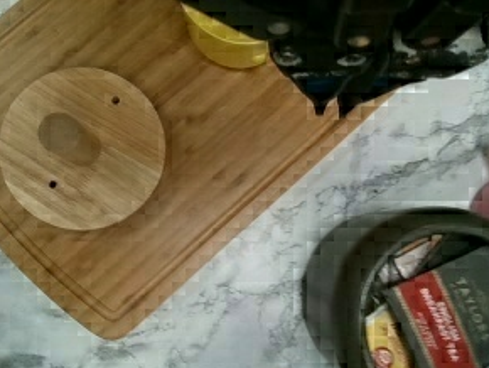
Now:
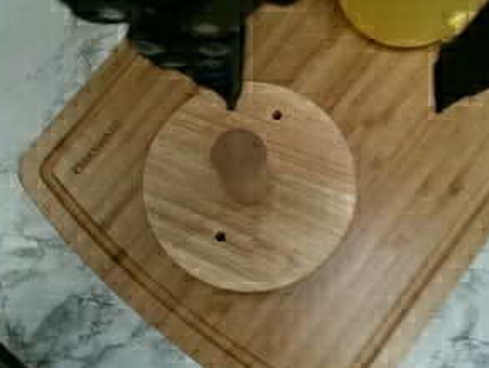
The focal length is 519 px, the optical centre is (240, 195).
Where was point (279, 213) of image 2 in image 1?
[101, 175]
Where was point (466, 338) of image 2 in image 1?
[226, 286]
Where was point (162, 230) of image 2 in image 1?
[8, 172]
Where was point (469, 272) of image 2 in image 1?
[240, 240]
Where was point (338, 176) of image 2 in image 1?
[151, 156]
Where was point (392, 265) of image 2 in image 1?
[182, 227]
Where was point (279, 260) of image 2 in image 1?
[93, 210]
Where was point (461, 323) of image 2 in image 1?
[225, 274]
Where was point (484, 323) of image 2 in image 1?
[242, 277]
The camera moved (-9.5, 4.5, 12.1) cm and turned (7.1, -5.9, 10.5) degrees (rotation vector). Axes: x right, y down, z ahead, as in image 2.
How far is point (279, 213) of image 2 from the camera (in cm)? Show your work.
In image 1: (101, 175)
Lens distortion: small
With the camera's turn undone = (101, 175) rotated by (-7.1, 5.9, -10.5) degrees = (161, 259)
Shift in x = 161 - 279 = -118 px
Pixels from centre = 161 - 240 = -79 px
Depth = (focal length × move right - pixels from centre × move ahead) / shift = (519 × (-9.5) - (-79) × 12.1) / (-118) = (-4930.5 - (-955.9)) / (-118) = -3974.6 / (-118) = 33.7 cm
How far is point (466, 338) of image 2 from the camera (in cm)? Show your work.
In image 1: (226, 286)
Lens distortion: small
With the camera's turn undone = (226, 286) rotated by (-7.1, 5.9, -10.5) degrees = (303, 350)
Shift in x = 303 - 466 = -163 px
Pixels from centre = 303 - 240 = 63 px
Depth = (focal length × move right - pixels from centre × move ahead) / shift = (519 × (-9.5) - 63 × 12.1) / (-163) = (-4930.5 - 762.3) / (-163) = -5692.8 / (-163) = 34.9 cm
